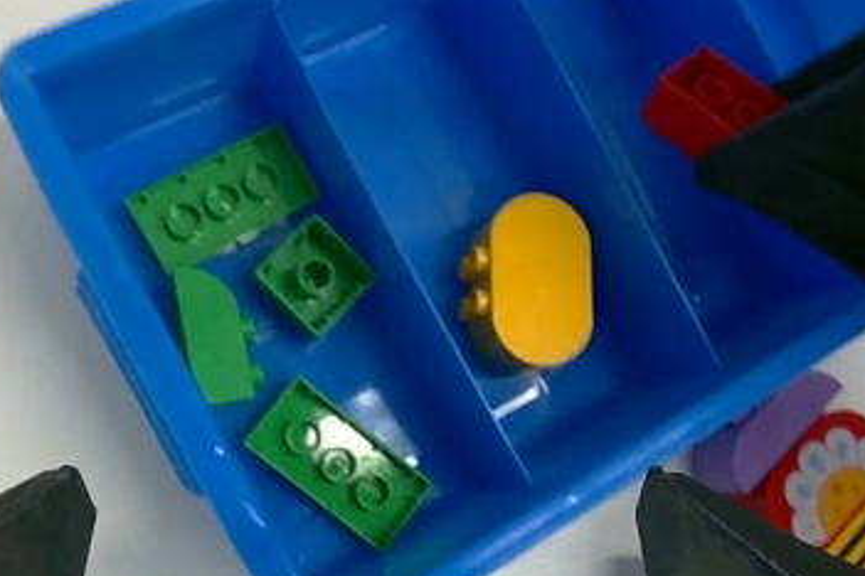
Query: Would a block dropped immediately to the image-left of the green bricks crowd the space between the green bricks and the red brick near column 708, row 99?
Result: no
Query: Would turning the camera to the right make the red brick near column 708, row 99 drift toward the edge of the frame?
Result: no
Query: Suppose the image is rotated 180 degrees. Which of the red brick near column 708, row 99 or the green bricks would end up nearer the bottom edge?
Result: the red brick
